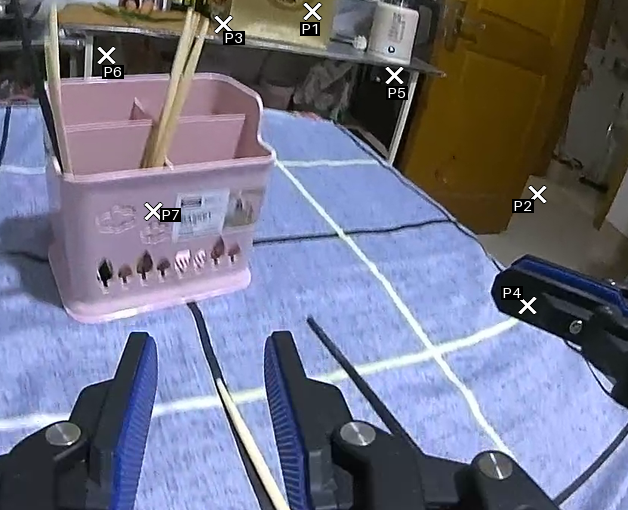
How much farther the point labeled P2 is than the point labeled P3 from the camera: 1.69 m.
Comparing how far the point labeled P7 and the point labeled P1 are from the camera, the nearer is the point labeled P7.
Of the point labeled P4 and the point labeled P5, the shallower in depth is the point labeled P4.
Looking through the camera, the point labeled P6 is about 1.27 m away.
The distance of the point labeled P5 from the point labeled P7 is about 1.48 m.
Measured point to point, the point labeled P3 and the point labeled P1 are 0.27 m apart.
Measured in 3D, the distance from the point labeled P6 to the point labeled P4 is 1.48 m.
